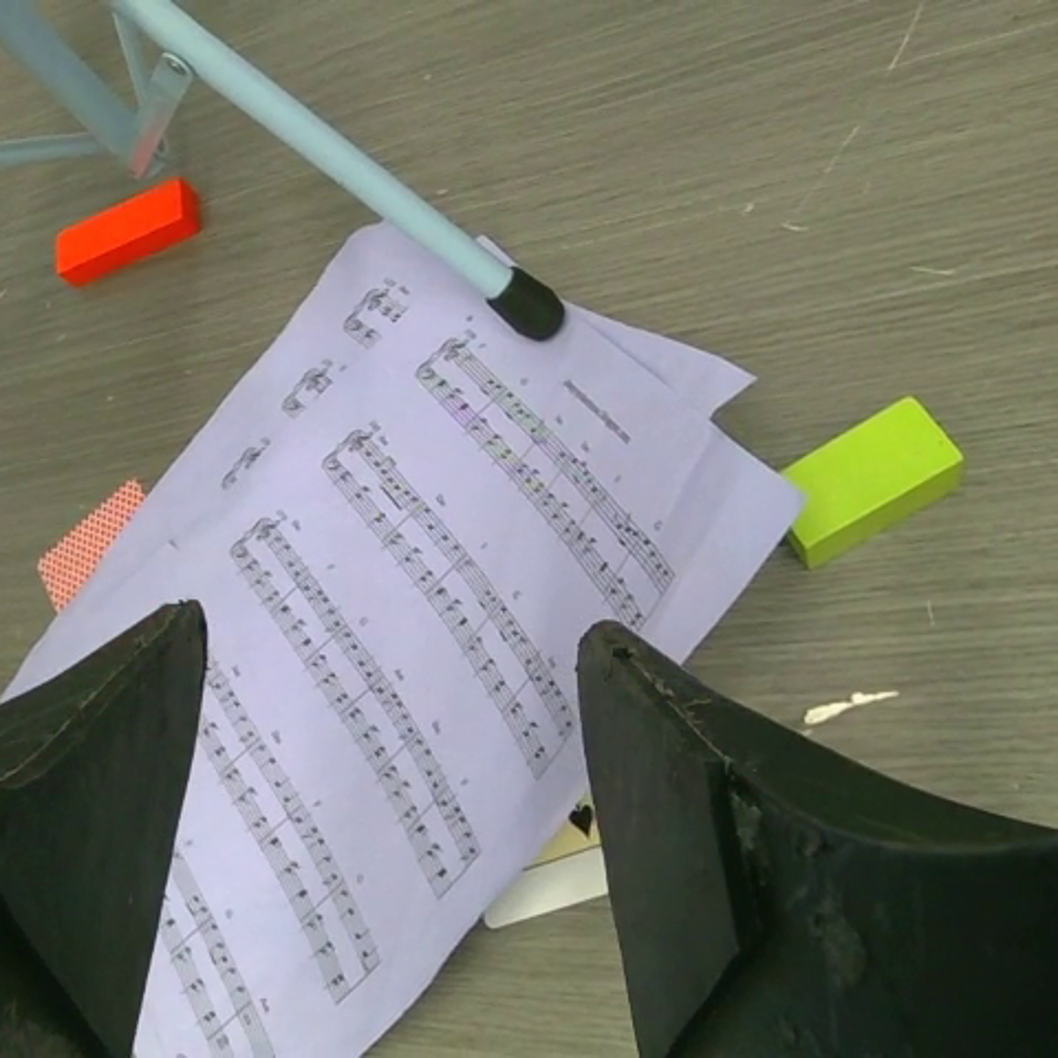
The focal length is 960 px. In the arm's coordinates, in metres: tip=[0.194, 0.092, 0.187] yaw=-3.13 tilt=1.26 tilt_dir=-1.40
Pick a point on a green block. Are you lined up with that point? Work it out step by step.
Green block: at (882, 472)
Where the gripper would land if lowered vertically: (633, 756)
Error right in the image ≈ 0.083 m
Error up in the image ≈ 0.075 m
Image right, in the arm's axes = (cos(yaw), sin(yaw)) = (cos(-3.13), sin(-3.13)) = (-1.000, -0.012)
Image up, in the arm's axes = (-sin(yaw), cos(yaw)) = (0.012, -1.000)
Move = error right × image right + error up × image up = 0.083 × (-1.000, -0.012) + 0.075 × (0.012, -1.000) = (-0.082, -0.076) m
Target = tip + move = (0.194, 0.092) + (-0.082, -0.076) = (0.112, 0.016) m
Length of the move = √((-0.082)² + (-0.076)²) = 0.112 m
Lined up (within 0.02 m)? 0.112 ≥ 0.02, so no
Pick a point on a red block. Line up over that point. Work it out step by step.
Red block: at (148, 221)
Where the gripper would land if lowered vertically: (633, 756)
Error right in the image ≈ -0.206 m
Error up in the image ≈ 0.254 m
Image right, in the arm's axes = (cos(yaw), sin(yaw)) = (cos(-3.13), sin(-3.13)) = (-1.000, -0.012)
Image up, in the arm's axes = (-sin(yaw), cos(yaw)) = (0.012, -1.000)
Move = error right × image right + error up × image up = -0.206 × (-1.000, -0.012) + 0.254 × (0.012, -1.000) = (0.209, -0.252) m
Target = tip + move = (0.194, 0.092) + (0.209, -0.252) = (0.403, -0.160) m
Length of the move = √(0.209² + (-0.252)²) = 0.327 m
Lined up before the move (within 0.02 m)? 0.327 ≥ 0.02, so no
